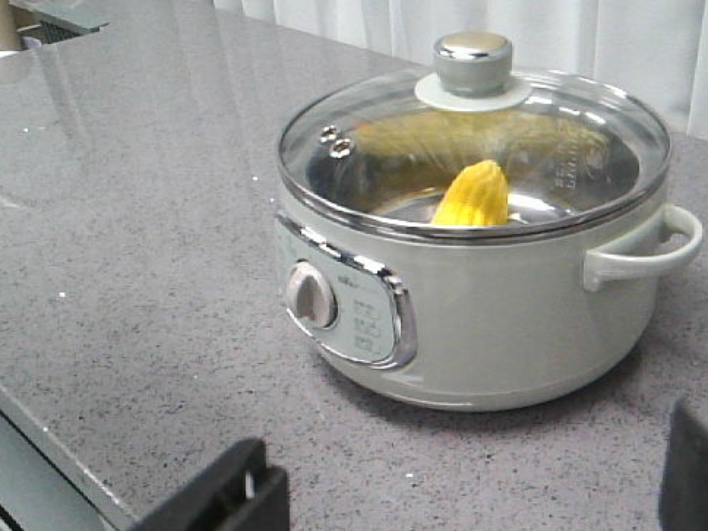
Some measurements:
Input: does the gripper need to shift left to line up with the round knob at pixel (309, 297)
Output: yep
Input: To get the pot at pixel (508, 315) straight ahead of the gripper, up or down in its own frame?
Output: Go down.
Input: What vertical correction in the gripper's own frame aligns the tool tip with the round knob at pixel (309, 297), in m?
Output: Shift 0.077 metres down.
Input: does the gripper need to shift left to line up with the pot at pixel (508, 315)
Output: nope
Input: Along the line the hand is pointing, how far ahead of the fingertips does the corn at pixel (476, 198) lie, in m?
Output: Roughly 0.360 metres.
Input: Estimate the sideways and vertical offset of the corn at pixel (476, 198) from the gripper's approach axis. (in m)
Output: Go 0.007 metres right and 0.039 metres down.
